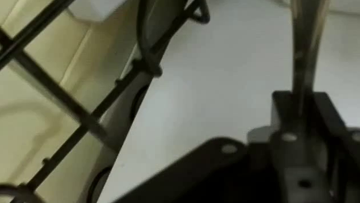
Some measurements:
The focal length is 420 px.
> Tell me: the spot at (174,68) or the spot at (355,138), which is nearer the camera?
the spot at (355,138)
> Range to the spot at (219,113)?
384 mm
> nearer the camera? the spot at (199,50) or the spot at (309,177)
the spot at (309,177)
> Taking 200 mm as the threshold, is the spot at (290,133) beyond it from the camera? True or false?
false
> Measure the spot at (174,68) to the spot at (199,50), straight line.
31 mm
